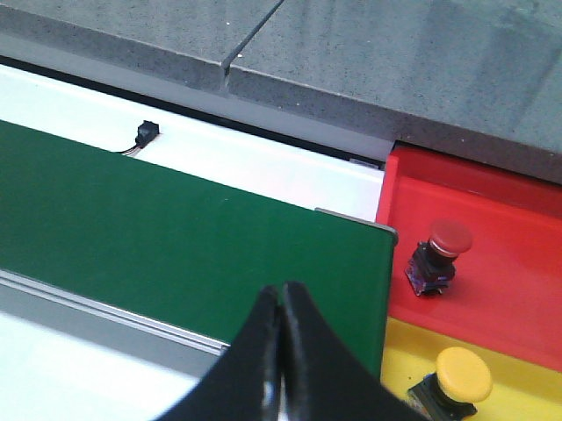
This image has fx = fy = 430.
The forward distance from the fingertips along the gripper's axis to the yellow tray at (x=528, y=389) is 0.192 meters.
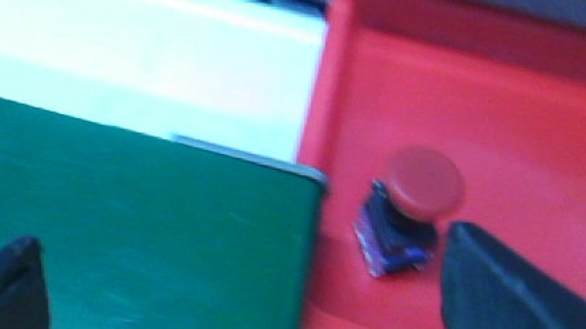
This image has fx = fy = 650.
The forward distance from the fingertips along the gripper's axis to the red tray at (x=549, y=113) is 0.316 meters.
